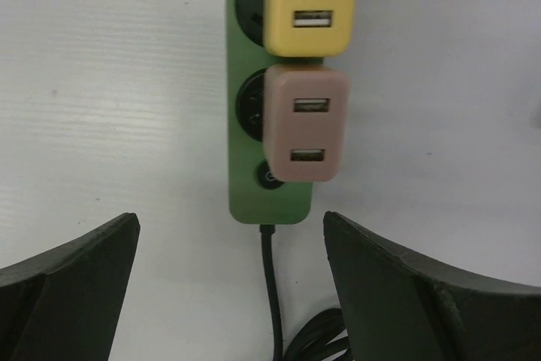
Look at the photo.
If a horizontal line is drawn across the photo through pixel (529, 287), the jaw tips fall above it.
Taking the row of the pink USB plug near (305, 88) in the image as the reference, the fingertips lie below it.
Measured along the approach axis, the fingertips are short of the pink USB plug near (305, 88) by 1.2 cm.
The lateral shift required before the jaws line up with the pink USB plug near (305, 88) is 2.6 cm right.
